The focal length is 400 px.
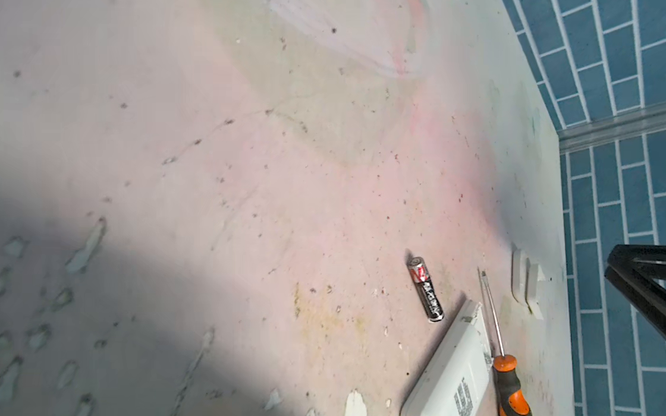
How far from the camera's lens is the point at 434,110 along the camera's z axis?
31.8cm

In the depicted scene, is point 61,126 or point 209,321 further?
point 209,321

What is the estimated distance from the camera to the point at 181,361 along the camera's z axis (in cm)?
12.1

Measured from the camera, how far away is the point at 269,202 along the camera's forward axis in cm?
16.3

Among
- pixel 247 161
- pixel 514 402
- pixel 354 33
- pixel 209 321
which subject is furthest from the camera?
pixel 514 402

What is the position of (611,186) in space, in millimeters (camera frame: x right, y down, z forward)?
(531, -32, 777)

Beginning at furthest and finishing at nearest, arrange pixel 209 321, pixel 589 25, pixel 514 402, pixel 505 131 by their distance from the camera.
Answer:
pixel 589 25
pixel 505 131
pixel 514 402
pixel 209 321

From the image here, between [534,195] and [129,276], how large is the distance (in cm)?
57.0

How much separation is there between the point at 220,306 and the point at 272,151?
0.213ft

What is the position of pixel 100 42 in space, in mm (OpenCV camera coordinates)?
(-68, -44, 123)

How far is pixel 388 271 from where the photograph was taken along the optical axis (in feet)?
0.744

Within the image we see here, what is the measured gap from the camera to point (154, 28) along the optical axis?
138 millimetres

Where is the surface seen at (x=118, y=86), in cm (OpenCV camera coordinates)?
(-6.4, -3.3, 12.4)

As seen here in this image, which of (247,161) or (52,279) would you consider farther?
(247,161)

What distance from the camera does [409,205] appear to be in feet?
0.856

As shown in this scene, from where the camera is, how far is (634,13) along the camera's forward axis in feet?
1.944

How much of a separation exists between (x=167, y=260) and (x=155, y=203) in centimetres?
1.7

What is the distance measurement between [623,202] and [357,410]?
2.568ft

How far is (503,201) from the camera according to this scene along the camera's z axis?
0.436 m

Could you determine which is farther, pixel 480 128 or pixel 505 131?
pixel 505 131

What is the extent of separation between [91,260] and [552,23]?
68.8 cm

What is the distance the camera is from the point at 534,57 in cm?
68.0

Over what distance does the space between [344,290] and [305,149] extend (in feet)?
0.214
